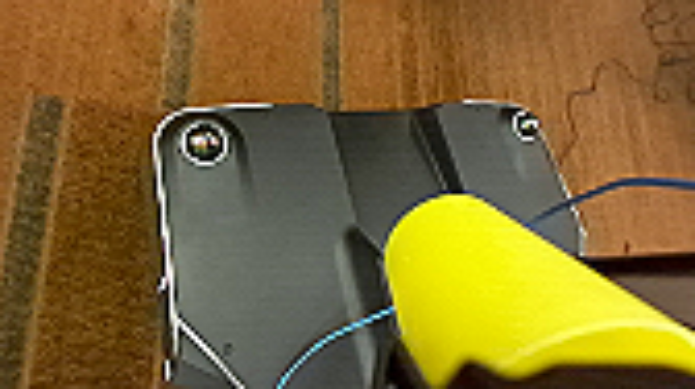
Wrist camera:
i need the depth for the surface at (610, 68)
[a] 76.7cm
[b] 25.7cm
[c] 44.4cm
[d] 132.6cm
[d]
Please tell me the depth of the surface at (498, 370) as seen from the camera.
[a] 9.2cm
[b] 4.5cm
[a]
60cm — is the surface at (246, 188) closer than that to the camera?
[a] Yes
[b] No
[a]
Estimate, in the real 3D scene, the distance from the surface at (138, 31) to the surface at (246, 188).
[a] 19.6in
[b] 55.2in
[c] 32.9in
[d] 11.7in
[a]
